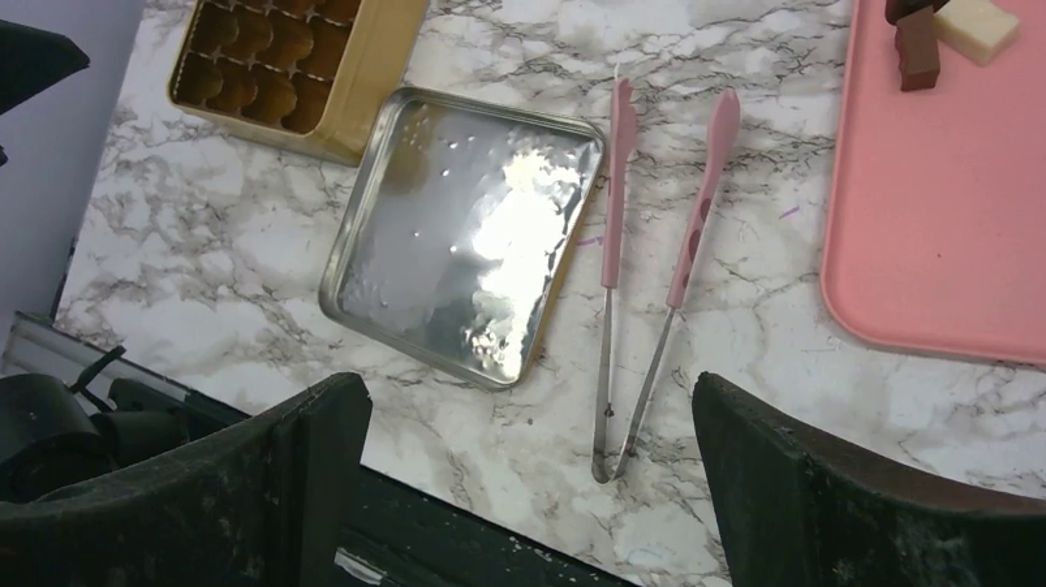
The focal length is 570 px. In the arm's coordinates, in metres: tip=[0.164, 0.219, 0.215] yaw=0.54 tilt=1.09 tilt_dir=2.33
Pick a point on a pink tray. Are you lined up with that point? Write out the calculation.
Pink tray: pixel (960, 272)
Spot straight below the gripper: (676, 402)
Gap right in the picture ≈ 0.147 m
Gap up in the picture ≈ 0.063 m
Picture right, in the arm's axes = (cos(yaw), sin(yaw)) = (cos(0.54), sin(0.54)) = (0.858, 0.514)
Picture up, in the arm's axes = (-sin(yaw), cos(yaw)) = (-0.514, 0.858)
Move = gap right × picture right + gap up × picture up = 0.147 × (0.858, 0.514) + 0.063 × (-0.514, 0.858) = (0.094, 0.130) m
New position = tip + move = (0.164, 0.219) + (0.094, 0.130) = (0.258, 0.349) m
Distance to move = √(0.094² + 0.130²) = 0.160 m
Lined up (within 0.02 m)? 0.160 ≥ 0.02, so no
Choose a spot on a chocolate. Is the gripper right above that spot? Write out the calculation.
Chocolate: pixel (918, 48)
Spot straight below the gripper: (676, 402)
Gap right in the picture ≈ 0.138 m
Gap up in the picture ≈ 0.177 m
Picture right, in the arm's axes = (cos(yaw), sin(yaw)) = (cos(0.54), sin(0.54)) = (0.858, 0.514)
Picture up, in the arm's axes = (-sin(yaw), cos(yaw)) = (-0.514, 0.858)
Move = gap right × picture right + gap up × picture up = 0.138 × (0.858, 0.514) + 0.177 × (-0.514, 0.858) = (0.027, 0.223) m
New position = tip + move = (0.164, 0.219) + (0.027, 0.223) = (0.191, 0.442) m
Distance to move = √(0.027² + 0.223²) = 0.225 m
Lined up (within 0.02 m)? 0.225 ≥ 0.02, so no
